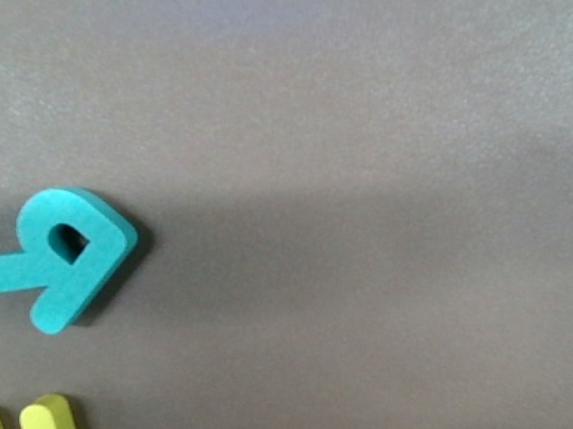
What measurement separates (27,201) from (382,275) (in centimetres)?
8.8

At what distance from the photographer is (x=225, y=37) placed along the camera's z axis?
5.59 inches

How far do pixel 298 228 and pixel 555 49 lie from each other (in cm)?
7.4

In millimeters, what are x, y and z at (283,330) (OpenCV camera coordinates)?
(-1, 30, 147)

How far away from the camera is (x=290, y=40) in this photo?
140 mm

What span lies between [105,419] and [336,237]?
80mm

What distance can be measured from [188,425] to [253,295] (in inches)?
1.61

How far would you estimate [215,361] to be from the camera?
0.150 meters

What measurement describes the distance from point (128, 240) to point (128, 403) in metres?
0.046

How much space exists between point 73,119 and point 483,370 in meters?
0.121

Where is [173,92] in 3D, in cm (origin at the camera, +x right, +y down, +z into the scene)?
(-2.7, -2.9, 14.5)

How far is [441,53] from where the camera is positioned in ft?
0.446

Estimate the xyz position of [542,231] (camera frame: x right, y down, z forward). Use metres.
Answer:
(0.063, 0.004, 0.136)

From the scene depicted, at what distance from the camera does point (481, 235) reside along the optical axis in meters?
0.138

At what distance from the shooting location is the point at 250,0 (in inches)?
5.53

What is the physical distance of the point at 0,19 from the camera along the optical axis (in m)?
0.148

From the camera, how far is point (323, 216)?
143mm

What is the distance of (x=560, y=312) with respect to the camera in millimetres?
137
